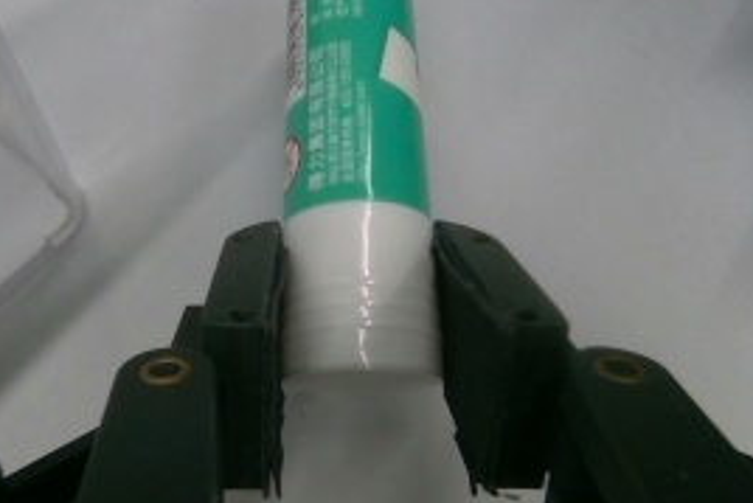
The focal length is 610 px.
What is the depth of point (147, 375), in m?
0.068
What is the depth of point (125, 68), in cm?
15.0
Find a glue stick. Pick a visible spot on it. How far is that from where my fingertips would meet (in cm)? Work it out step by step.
Where the fingertips would meet: pixel (347, 279), depth ≈ 11.4 cm
Glue stick: pixel (358, 321), depth ≈ 8.2 cm
Forward = object depth − fingertip depth = 8.2 − 11.4 = -3.2 cm
Right of the fingertips ≈ -0.1 cm
Down from the fingertips ≈ 0.4 cm
Distance = √(forward² + right² + down²) = √((-3.2)² + (-0.1)² + 0.4²) = 3.2 cm
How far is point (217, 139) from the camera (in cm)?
14.5
